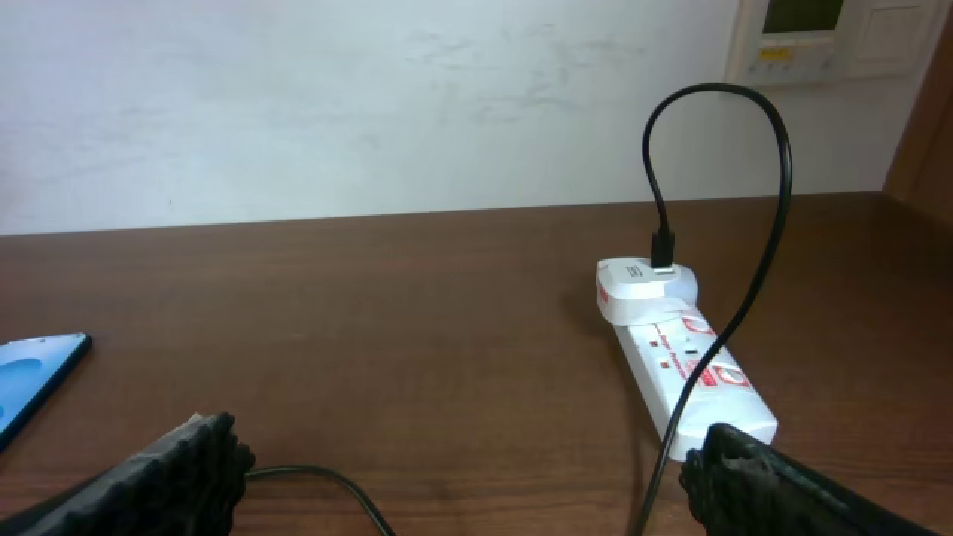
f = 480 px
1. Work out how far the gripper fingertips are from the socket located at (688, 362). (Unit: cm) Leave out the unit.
27.2
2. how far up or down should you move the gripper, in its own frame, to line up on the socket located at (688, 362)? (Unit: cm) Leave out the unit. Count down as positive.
12.2
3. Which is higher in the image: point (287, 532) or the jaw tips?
the jaw tips
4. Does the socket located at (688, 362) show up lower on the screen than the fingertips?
no
